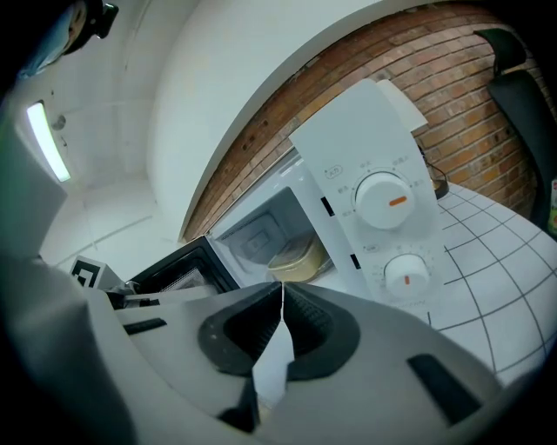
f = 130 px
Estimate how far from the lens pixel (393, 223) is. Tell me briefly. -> Looking through the camera, pixel (393, 223) is about 7.2 cm away.
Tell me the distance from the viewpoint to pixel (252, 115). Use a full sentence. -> From where the picture was taken, pixel (252, 115) is about 55.2 cm away.
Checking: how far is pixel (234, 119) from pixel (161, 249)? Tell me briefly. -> Pixel (234, 119) and pixel (161, 249) are 245.4 cm apart.
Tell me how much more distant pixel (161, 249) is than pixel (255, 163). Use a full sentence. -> The depth offset of pixel (161, 249) relative to pixel (255, 163) is 107.7 cm.
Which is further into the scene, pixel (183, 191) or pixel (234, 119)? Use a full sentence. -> As for pixel (183, 191) and pixel (234, 119), the farther away is pixel (183, 191).
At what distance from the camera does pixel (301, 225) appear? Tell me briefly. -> In camera coordinates, pixel (301, 225) has a depth of 49.9 cm.
